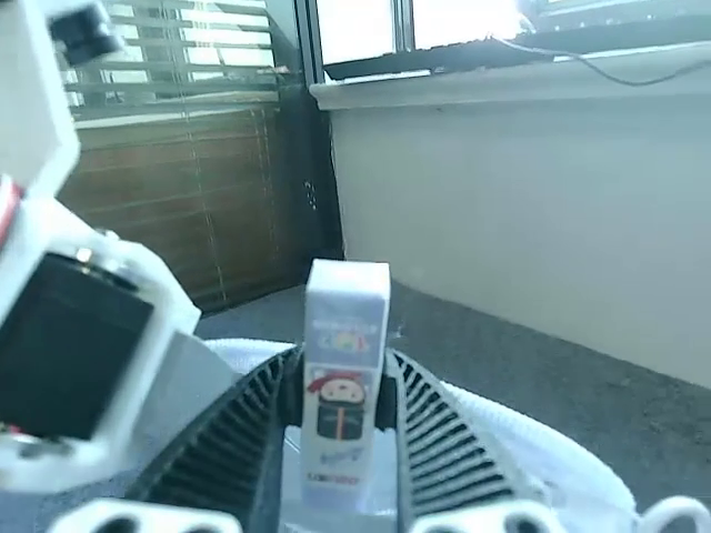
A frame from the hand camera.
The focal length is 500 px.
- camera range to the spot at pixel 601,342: 47.2 cm
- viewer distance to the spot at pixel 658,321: 42.6 cm
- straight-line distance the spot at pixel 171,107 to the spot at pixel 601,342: 54.2 cm
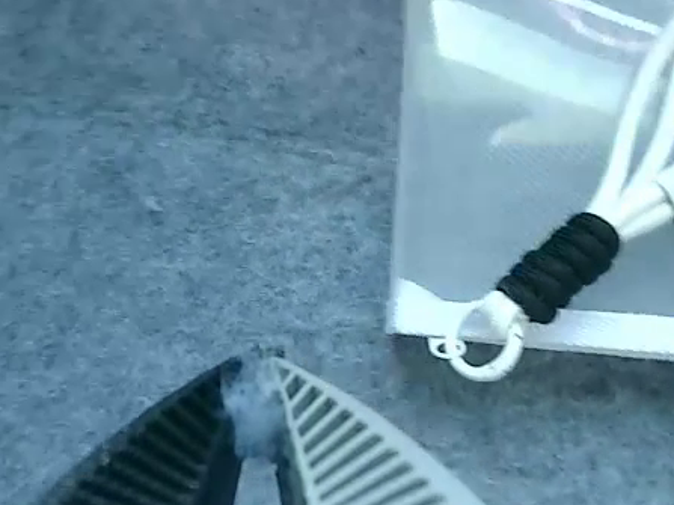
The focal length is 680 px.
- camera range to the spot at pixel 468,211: 22.9 cm
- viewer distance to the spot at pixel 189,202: 24.6 cm
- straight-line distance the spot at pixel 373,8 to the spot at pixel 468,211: 7.9 cm
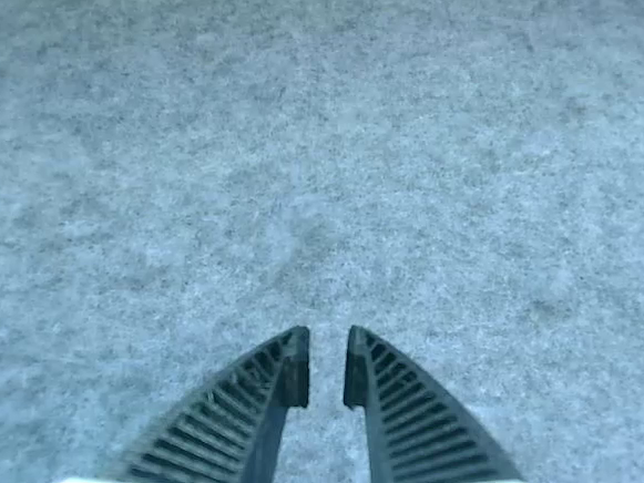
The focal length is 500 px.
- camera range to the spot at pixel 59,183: 19.7 cm
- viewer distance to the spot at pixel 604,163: 20.8 cm
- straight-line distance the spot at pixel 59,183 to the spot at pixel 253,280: 8.6 cm
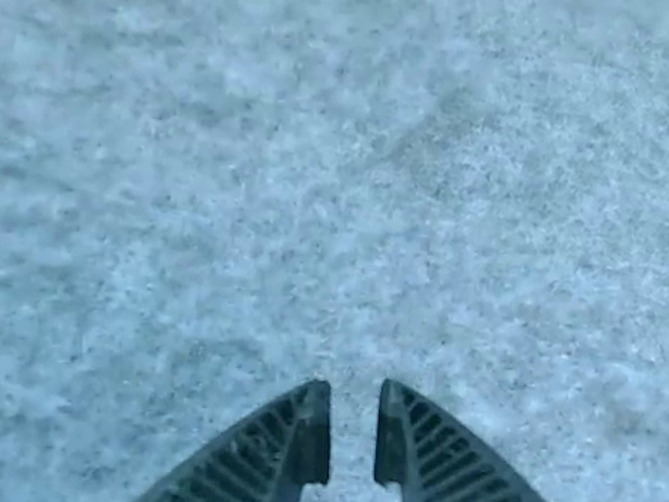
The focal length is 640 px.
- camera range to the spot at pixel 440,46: 18.2 cm
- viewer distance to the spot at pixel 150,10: 18.0 cm
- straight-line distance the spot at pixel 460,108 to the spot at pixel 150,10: 8.8 cm
